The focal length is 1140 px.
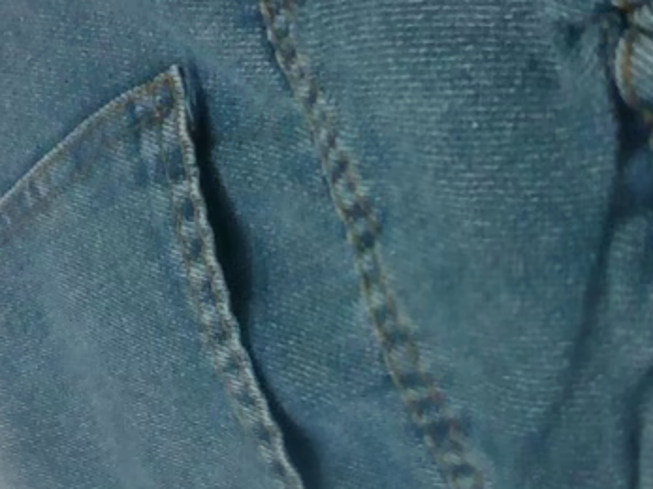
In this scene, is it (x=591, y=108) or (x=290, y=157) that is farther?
(x=290, y=157)

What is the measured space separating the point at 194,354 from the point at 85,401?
0.149 feet

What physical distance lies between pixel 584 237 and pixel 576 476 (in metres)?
0.034

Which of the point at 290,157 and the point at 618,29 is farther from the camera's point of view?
the point at 290,157

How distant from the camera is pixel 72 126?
229 mm

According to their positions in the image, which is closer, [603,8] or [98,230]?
[603,8]

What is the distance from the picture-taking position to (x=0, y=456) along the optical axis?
0.282 metres

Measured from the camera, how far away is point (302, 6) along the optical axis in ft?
0.542

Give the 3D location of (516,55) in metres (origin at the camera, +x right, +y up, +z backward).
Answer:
(0.022, 0.022, -0.136)

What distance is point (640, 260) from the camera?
131mm

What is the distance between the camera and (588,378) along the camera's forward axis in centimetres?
14.2

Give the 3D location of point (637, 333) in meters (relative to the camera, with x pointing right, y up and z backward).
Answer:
(0.037, -0.011, -0.134)

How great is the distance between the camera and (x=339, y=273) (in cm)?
17.7

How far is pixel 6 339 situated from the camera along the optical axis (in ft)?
0.876

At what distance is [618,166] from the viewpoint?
130 mm

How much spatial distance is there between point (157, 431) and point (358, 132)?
96 mm

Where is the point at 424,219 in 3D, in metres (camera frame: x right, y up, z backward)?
(0.013, 0.003, -0.155)

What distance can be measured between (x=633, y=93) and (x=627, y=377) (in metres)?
0.035

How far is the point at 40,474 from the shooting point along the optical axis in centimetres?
27.0
